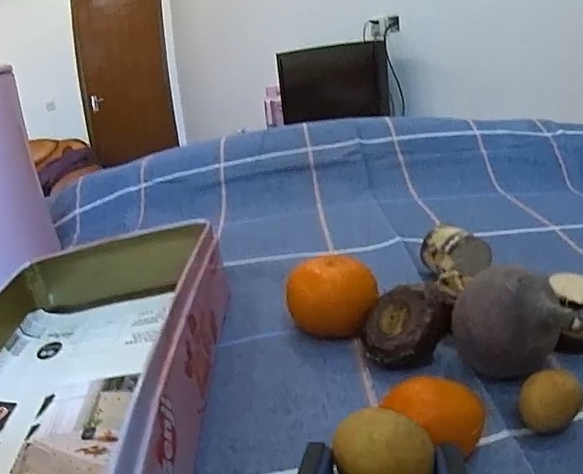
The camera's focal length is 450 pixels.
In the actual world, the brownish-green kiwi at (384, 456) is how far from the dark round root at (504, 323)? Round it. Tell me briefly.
The distance is about 8 cm.
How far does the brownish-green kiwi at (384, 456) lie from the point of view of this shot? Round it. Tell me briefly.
Depth: 9 cm.
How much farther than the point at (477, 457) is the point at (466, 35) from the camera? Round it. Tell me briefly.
It's 121 cm deeper.
